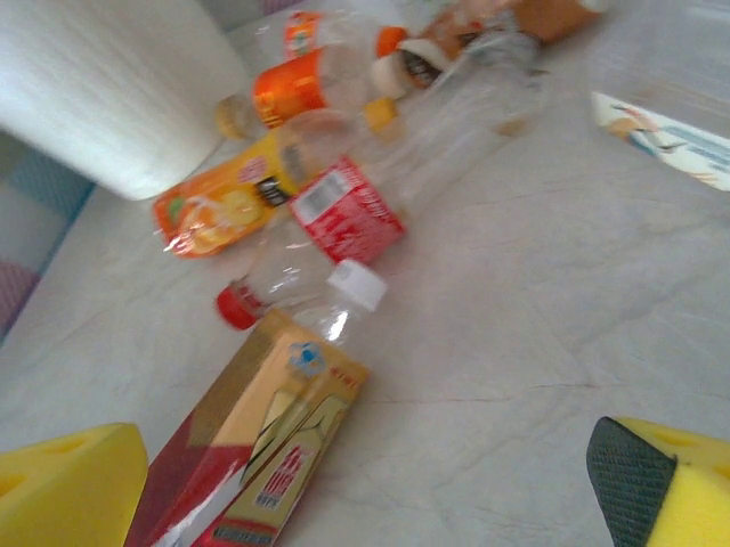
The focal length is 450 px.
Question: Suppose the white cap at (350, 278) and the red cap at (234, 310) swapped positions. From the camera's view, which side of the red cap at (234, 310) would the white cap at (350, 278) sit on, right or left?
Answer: left

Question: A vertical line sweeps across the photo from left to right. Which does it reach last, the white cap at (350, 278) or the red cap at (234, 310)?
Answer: the white cap

